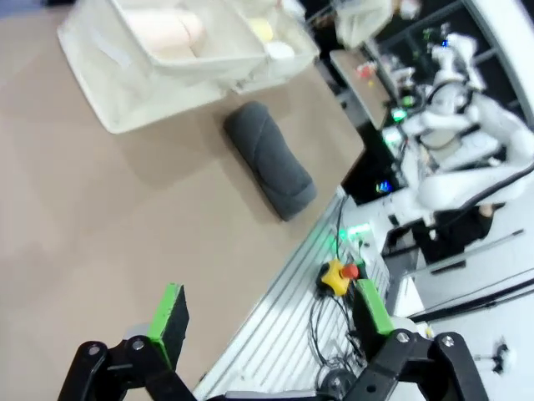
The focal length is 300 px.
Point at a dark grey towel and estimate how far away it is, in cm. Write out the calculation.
Location: (286, 184)
Edges: (239, 108), (302, 209)
Size in the image = √((302 − 239)² + (209 − 108)²) = 119 px
Actual size ≈ 20.3 cm
Distance from the camera = focal length × actual size ÷ size in the image = 300 × 20.3 ÷ 119 = 51.2 cm
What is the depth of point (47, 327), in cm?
22.6
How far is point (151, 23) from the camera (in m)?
0.39
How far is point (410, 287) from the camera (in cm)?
121.2
